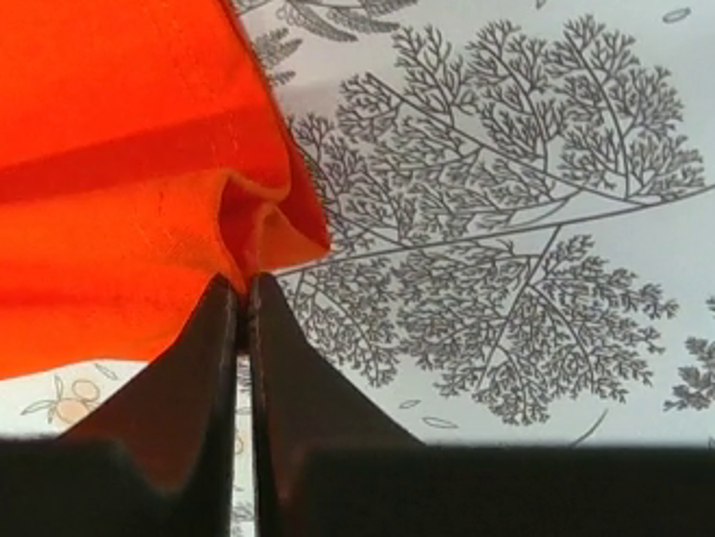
1. From the camera, how far is the surface at (x=605, y=101), in cm?
about 17.9 cm
2. Determine whether the surface at (x=205, y=153) is located at a distance greater than 43 cm from the camera. Reply YES or NO.
NO
3. Give me the range from the camera to the surface at (x=207, y=205). I need it in cm.
about 17.6 cm
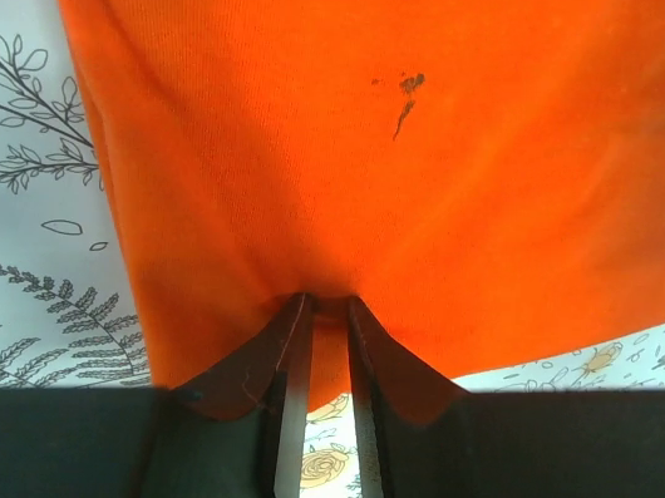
4. From the camera, how far is the surface at (x=328, y=126), in cm?
about 11.4 cm
5. Determine whether the surface at (x=649, y=373) is located at a distance greater than 17 cm from the camera. Reply YES or NO.
YES
6. Give me the range from the camera to the surface at (x=246, y=267). I need it in cm.
about 12.7 cm
